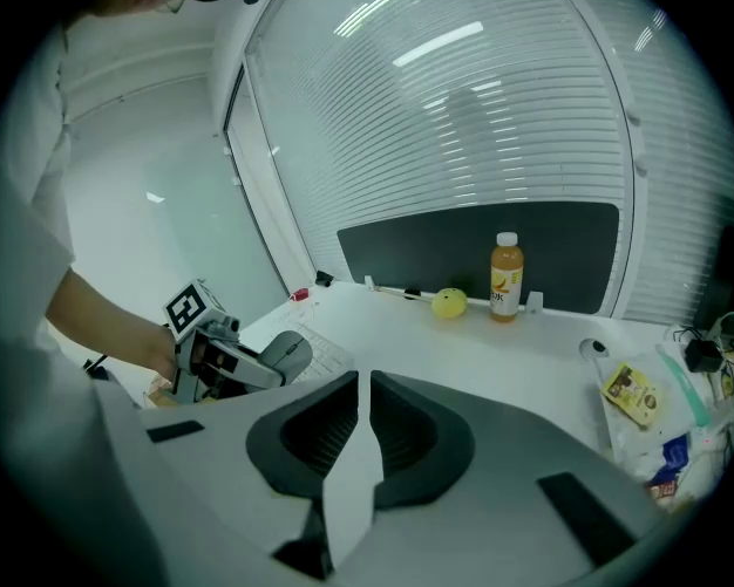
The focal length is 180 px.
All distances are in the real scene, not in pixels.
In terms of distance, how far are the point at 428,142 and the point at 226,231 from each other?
1636mm

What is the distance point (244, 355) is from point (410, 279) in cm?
44.6

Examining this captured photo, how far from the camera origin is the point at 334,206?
1.927ft

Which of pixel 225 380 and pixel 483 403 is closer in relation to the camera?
pixel 483 403

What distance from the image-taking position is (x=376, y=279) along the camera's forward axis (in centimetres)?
61.0

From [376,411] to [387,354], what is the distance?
28.6cm

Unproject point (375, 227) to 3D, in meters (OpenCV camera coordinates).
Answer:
(0.026, -0.191, 0.497)

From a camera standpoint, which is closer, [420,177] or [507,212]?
[507,212]

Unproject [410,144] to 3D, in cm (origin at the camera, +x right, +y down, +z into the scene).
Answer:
(10.0, -33.7, 32.5)

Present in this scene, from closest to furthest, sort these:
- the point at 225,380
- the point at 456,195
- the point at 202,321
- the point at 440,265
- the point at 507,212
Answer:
the point at 202,321 → the point at 225,380 → the point at 507,212 → the point at 456,195 → the point at 440,265

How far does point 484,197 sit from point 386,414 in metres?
0.398

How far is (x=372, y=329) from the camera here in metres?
0.452

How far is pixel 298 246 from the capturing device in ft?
6.097

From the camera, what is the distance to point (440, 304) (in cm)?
38.5

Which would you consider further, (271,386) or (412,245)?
(412,245)

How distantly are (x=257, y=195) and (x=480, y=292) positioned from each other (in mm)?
1926

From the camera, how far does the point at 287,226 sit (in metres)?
1.720

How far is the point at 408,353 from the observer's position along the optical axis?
355mm

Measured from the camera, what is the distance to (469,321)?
36.9 cm

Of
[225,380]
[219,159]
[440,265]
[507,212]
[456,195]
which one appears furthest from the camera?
[219,159]

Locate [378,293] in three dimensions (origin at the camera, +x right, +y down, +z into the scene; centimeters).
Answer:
(3.8, 0.0, 60.1)

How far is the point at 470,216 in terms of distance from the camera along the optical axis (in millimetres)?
316

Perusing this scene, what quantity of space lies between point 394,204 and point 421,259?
0.535 ft
